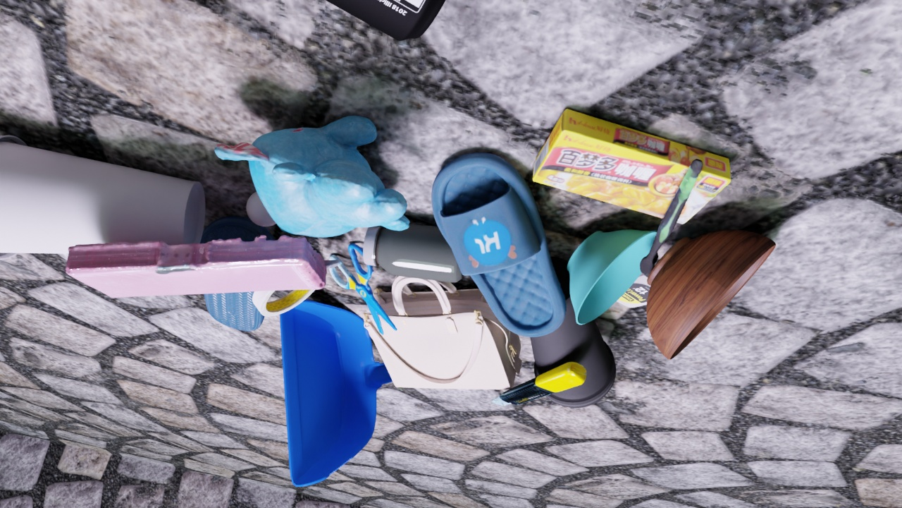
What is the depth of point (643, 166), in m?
0.551
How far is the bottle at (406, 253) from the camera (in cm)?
70.9
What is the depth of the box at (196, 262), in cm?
68.3
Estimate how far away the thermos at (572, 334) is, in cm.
78.7
